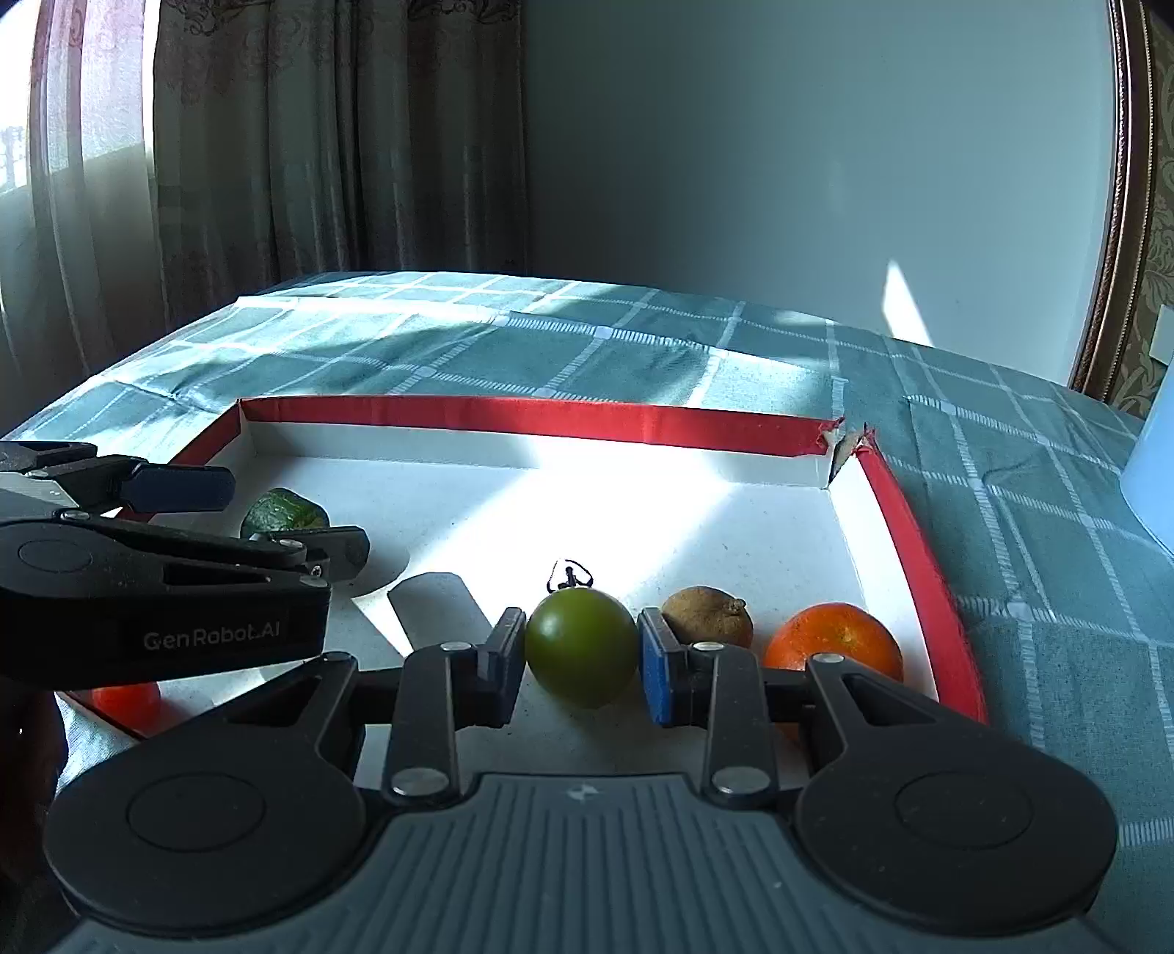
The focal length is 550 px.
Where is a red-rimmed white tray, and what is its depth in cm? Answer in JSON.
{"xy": [558, 415], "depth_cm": 25.1}
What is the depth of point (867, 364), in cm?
40.5
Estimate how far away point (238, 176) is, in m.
0.701
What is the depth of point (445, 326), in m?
0.443
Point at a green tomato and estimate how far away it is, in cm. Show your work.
Location: (582, 646)
Endpoints: (558, 697), (606, 594)
Span in pixels = sqrt((606 - 558)**2 + (697 - 594)**2) = 114 px
True span ~ 2.9 cm
Distance = focal length * true span / span in pixels = 550 * 2.9 / 114 = 14.0 cm
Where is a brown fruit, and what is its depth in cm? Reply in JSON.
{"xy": [709, 615], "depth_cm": 16.0}
